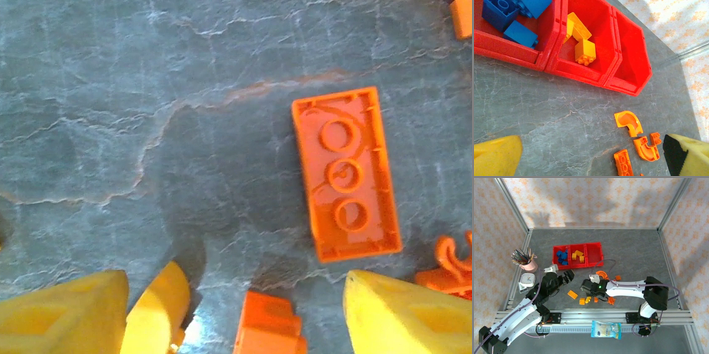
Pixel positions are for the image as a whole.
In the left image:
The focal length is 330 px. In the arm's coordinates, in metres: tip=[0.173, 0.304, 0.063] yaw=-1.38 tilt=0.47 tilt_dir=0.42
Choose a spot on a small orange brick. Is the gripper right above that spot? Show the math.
Small orange brick: at (270, 334)
Where the gripper would land: (249, 244)
Offset right in the image ≈ 0.009 m
Offset up in the image ≈ -0.023 m
Image right, in the arm's axes = (cos(yaw), sin(yaw)) = (cos(-1.38), sin(-1.38)) = (0.190, -0.982)
Image up, in the arm's axes = (-sin(yaw), cos(yaw)) = (0.982, 0.190)
Move = offset right × image right + offset up × image up = 0.009 × (0.190, -0.982) + (-0.023) × (0.982, 0.190) = (-0.021, -0.013) m
Target = tip + move = (0.173, 0.304) + (-0.021, -0.013) = (0.152, 0.291) m
Length of the move = √((-0.021)² + (-0.013)²) = 0.025 m
Lined up (within 0.02 m)? 0.025 ≥ 0.02, so no
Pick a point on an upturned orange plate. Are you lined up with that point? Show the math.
Upturned orange plate: at (345, 175)
Where the gripper would land: (249, 244)
Offset right in the image ≈ 0.038 m
Offset up in the image ≈ 0.030 m
Image right, in the arm's axes = (cos(yaw), sin(yaw)) = (cos(-1.38), sin(-1.38)) = (0.190, -0.982)
Image up, in the arm's axes = (-sin(yaw), cos(yaw)) = (0.982, 0.190)
Move = offset right × image right + offset up × image up = 0.038 × (0.190, -0.982) + 0.030 × (0.982, 0.190) = (0.037, -0.032) m
Target = tip + move = (0.173, 0.304) + (0.037, -0.032) = (0.210, 0.272) m
Length of the move = √(0.037² + (-0.032)²) = 0.049 m
Lined up (within 0.02 m)? 0.049 ≥ 0.02, so no
